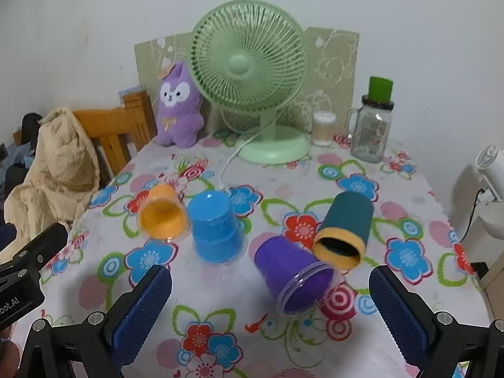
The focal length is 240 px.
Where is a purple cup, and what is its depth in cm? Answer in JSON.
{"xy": [296, 279], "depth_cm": 20.6}
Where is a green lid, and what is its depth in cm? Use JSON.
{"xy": [380, 88], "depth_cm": 40.4}
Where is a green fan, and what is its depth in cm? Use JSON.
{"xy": [247, 52], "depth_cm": 31.8}
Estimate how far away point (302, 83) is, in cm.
36.4
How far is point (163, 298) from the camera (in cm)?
9.6
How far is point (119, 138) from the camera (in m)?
0.647
